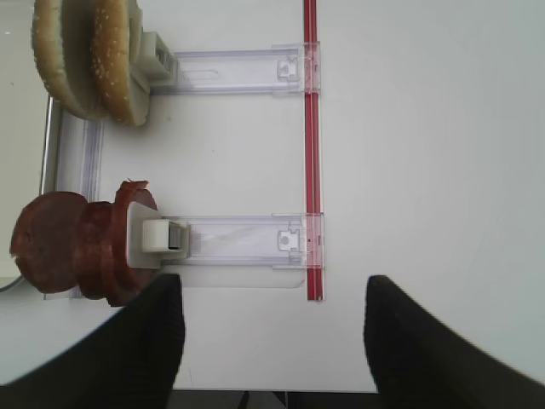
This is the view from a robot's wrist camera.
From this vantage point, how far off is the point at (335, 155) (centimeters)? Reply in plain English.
30.1 centimeters, roughly.

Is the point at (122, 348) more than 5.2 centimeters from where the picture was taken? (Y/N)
Y

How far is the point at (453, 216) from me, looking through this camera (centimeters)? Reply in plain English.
About 28.9 centimeters.

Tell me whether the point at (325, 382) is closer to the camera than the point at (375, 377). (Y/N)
N

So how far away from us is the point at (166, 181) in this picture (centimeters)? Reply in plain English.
30.5 centimeters or so.

